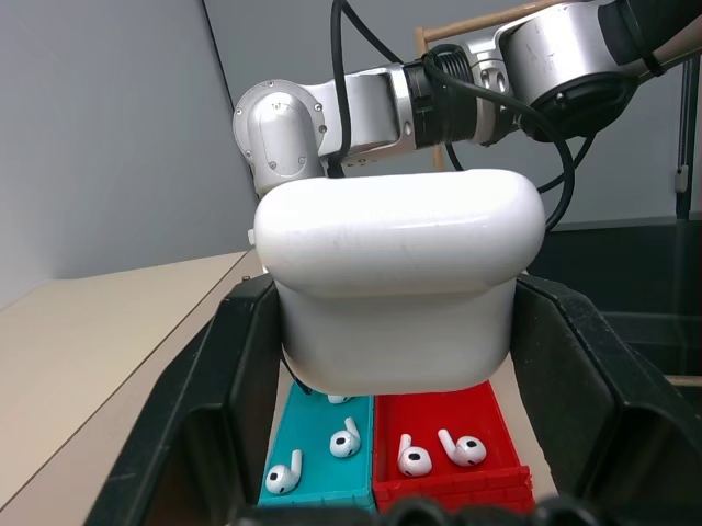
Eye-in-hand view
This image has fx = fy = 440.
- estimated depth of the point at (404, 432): 0.254 m
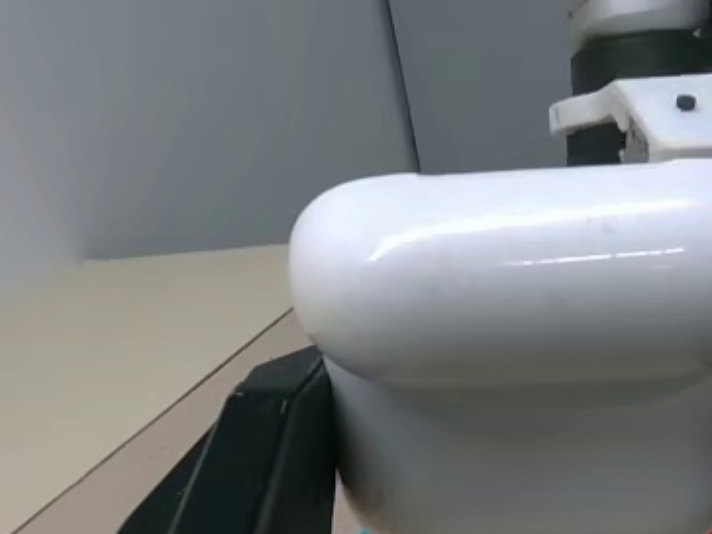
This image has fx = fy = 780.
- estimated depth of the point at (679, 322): 0.068 m
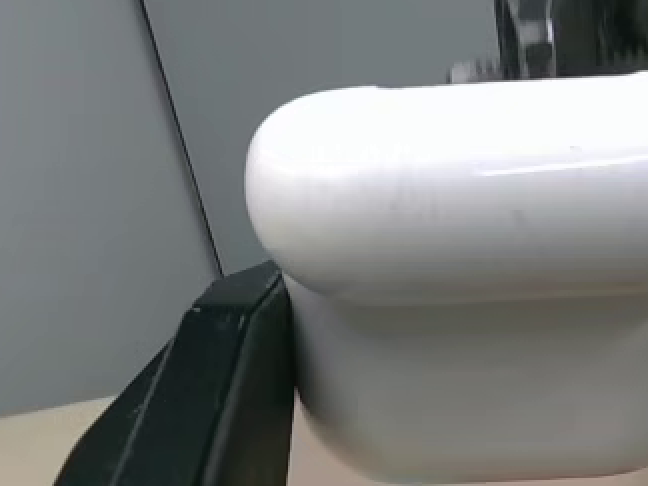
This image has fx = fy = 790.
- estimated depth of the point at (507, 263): 0.073 m
